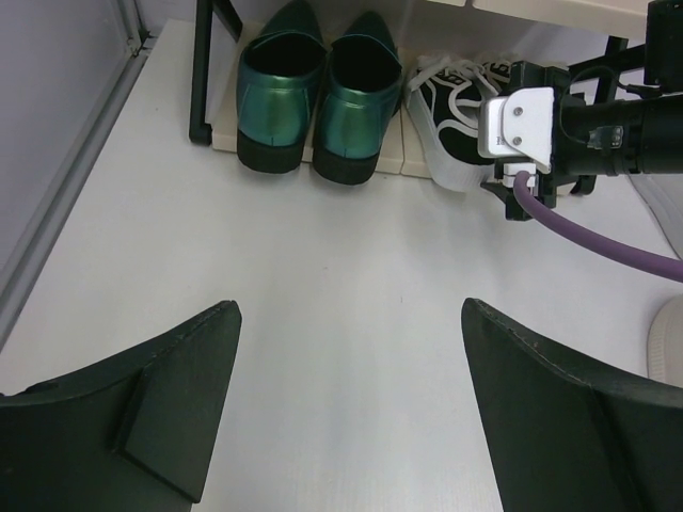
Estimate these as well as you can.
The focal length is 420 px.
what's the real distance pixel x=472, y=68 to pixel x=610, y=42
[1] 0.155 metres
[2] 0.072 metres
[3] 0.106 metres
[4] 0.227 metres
[1] 0.155 metres
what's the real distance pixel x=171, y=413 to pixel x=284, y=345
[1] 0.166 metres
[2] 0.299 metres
[2] 0.299 metres
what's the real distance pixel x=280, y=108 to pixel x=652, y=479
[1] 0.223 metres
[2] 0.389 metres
[2] 0.389 metres
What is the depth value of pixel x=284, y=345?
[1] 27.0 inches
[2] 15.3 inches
[2] 15.3 inches
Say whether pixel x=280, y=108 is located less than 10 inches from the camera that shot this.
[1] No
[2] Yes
[1] No
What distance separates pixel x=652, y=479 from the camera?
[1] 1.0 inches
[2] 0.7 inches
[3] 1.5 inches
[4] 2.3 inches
[4] 2.3 inches
